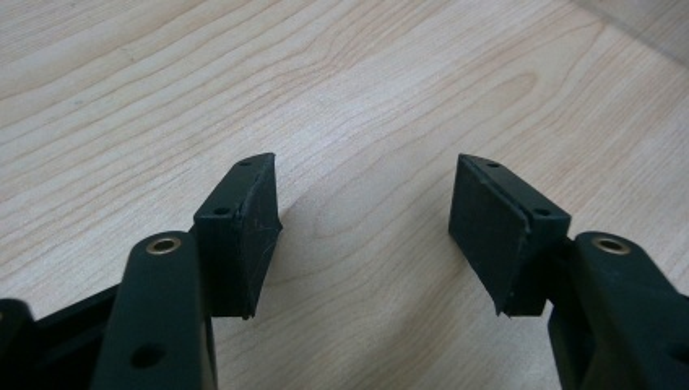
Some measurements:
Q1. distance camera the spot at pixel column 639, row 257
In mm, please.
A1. 61mm

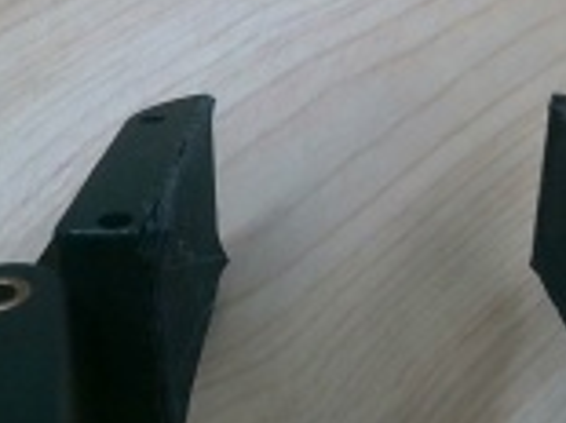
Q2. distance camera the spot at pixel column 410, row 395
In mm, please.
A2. 106mm

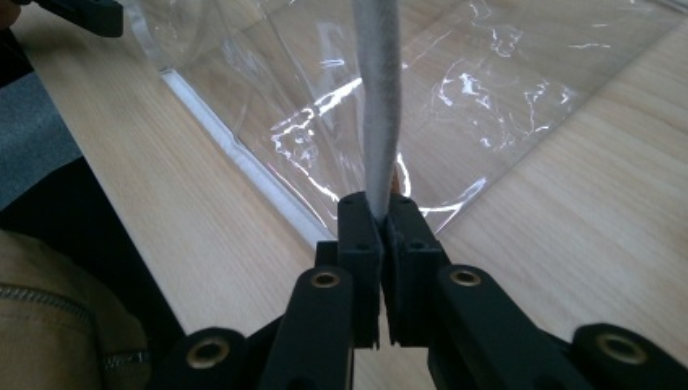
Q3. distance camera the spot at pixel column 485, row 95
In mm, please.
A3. 190mm

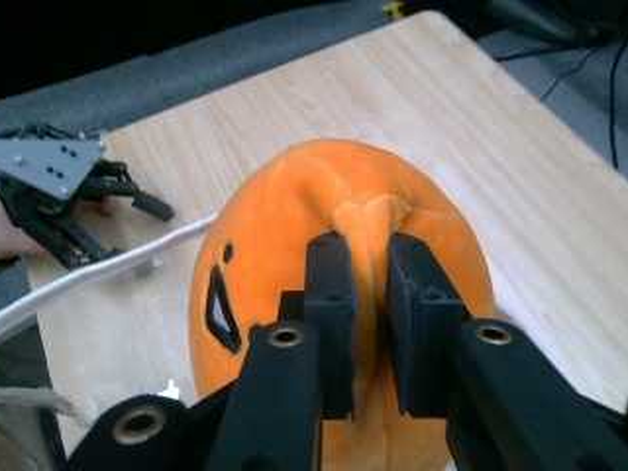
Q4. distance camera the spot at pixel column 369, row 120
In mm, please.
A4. 509mm

